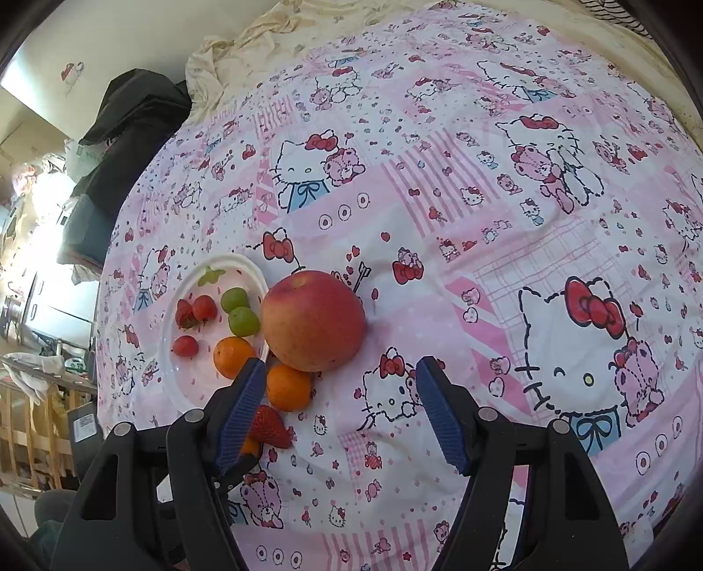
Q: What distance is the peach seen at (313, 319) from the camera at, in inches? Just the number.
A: 7.2
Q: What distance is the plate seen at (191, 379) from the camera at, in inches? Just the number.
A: 11.4
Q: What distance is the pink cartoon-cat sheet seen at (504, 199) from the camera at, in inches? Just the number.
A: 7.3
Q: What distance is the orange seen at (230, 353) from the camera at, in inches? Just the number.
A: 9.4
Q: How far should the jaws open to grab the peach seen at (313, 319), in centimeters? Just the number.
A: 7.7
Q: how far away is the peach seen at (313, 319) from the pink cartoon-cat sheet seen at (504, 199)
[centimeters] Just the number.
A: 18.2
